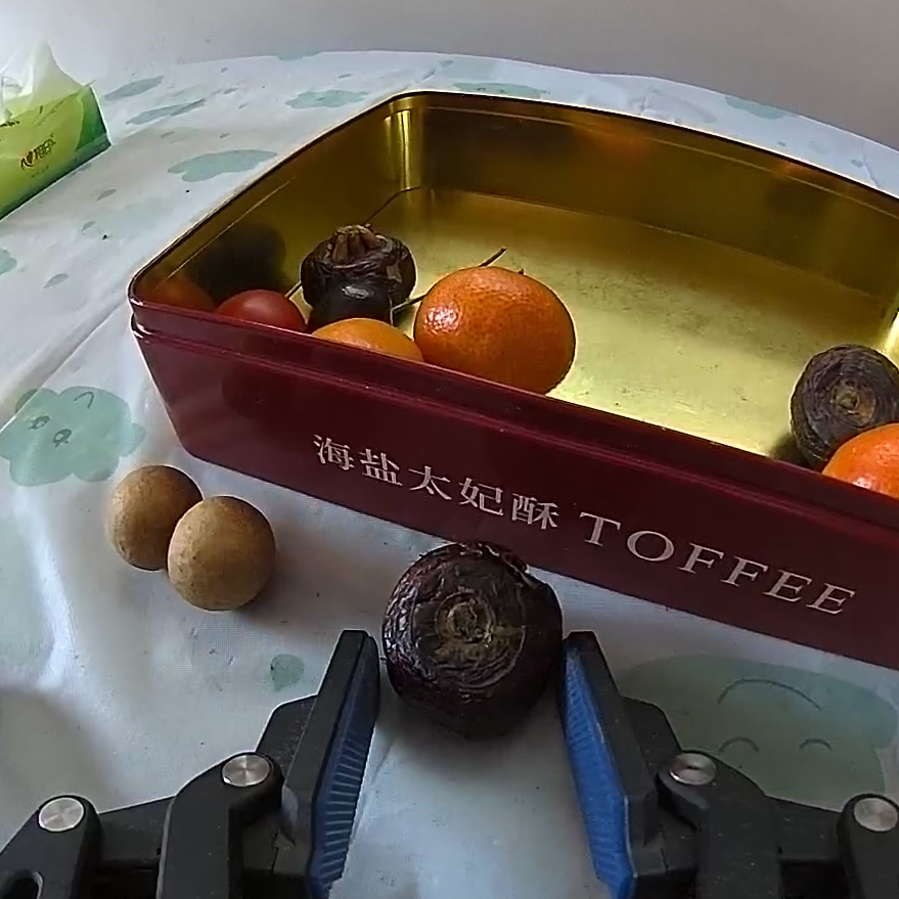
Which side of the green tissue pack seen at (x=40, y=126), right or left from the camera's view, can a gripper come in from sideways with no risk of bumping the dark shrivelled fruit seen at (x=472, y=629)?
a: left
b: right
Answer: a
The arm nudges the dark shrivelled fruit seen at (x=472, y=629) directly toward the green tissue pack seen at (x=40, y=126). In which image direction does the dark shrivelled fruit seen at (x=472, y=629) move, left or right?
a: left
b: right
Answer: a
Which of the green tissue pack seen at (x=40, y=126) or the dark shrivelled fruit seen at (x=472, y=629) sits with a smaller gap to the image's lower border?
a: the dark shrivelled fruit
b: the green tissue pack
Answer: a
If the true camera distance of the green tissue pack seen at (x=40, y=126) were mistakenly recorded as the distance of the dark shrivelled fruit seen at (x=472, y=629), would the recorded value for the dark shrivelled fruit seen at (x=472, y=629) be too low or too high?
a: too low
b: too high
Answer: b
